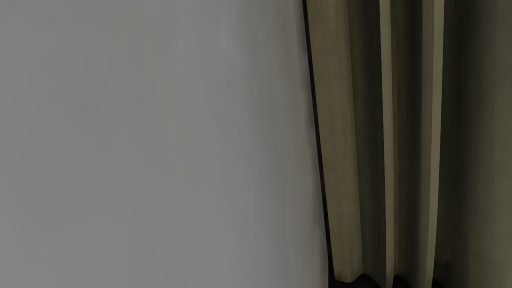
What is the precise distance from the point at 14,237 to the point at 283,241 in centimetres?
32.7

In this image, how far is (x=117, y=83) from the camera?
98mm

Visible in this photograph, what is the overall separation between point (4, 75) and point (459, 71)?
1.047 metres

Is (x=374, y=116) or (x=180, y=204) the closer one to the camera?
(x=180, y=204)

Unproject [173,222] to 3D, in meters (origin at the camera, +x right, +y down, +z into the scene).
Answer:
(-0.040, 0.038, 0.124)

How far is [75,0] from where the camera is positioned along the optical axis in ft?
0.275

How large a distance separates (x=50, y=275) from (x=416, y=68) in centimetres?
97.1

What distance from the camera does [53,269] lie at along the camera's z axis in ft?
0.233

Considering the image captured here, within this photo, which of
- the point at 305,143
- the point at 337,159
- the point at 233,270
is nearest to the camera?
the point at 233,270

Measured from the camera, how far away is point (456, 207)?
90.9 cm

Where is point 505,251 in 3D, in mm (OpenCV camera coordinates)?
(769, 331, 780)

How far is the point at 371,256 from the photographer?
1.125 meters

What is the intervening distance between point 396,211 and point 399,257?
0.803ft

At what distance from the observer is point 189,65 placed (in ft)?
0.492

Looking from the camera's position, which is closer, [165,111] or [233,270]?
[165,111]

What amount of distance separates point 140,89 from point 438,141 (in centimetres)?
94.4

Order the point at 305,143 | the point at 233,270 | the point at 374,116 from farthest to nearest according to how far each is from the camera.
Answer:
the point at 374,116
the point at 305,143
the point at 233,270

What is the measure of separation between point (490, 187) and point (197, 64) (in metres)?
0.968

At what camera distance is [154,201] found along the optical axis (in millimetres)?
112

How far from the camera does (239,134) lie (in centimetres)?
22.1

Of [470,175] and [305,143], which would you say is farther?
[470,175]

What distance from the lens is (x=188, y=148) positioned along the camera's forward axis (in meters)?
0.142

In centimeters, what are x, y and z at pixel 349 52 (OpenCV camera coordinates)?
(34.1, -33.4, 92.3)
